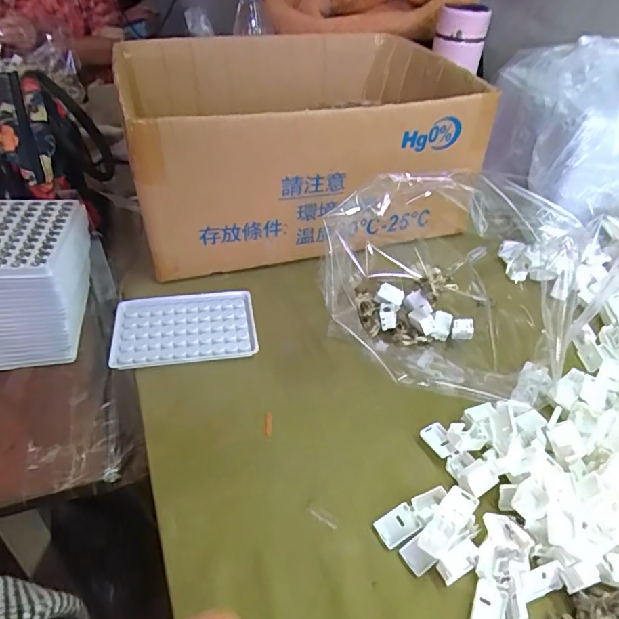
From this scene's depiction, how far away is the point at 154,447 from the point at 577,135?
19.98 inches

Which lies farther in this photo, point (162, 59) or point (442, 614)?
point (162, 59)

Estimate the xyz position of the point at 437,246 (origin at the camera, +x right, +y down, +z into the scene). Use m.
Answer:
(0.159, -0.079, 0.629)

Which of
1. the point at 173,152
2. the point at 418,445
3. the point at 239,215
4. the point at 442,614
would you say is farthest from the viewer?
the point at 239,215

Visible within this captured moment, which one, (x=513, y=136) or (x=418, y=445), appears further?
(x=513, y=136)

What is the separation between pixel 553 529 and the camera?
0.323 m

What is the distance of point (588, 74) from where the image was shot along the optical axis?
0.549 m

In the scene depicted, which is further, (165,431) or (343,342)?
(343,342)

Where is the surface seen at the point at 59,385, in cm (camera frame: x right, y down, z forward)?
(-24.0, 7.3, 48.7)

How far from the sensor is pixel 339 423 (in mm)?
413

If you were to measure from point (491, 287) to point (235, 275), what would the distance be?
0.287m

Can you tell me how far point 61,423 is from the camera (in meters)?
0.451

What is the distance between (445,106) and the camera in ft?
1.679

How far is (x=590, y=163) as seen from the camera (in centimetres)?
53.3

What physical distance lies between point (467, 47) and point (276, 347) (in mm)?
454

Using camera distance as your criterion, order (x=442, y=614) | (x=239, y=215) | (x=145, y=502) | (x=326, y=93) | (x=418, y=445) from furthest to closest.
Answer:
(x=145, y=502)
(x=326, y=93)
(x=239, y=215)
(x=418, y=445)
(x=442, y=614)

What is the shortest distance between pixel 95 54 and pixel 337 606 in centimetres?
142.8

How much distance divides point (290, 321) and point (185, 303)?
0.105 metres

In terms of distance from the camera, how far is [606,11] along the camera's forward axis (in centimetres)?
72.6

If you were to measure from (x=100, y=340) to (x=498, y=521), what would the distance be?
0.399 m

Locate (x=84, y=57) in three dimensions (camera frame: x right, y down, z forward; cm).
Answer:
(-60.5, -67.8, 136.8)

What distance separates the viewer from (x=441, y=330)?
1.588 feet

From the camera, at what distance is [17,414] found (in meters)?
0.458
